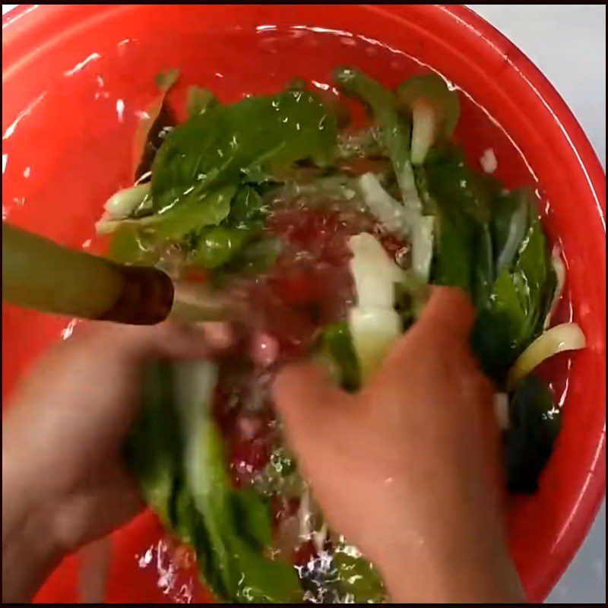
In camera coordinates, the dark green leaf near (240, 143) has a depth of 61.2cm.
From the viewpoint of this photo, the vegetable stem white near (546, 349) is 57.3cm away.
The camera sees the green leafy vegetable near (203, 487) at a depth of 59.6cm.
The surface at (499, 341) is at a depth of 59.3cm.
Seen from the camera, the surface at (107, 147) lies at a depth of 63.8cm.
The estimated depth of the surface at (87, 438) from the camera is 58.0cm.
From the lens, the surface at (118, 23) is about 59.3cm away.
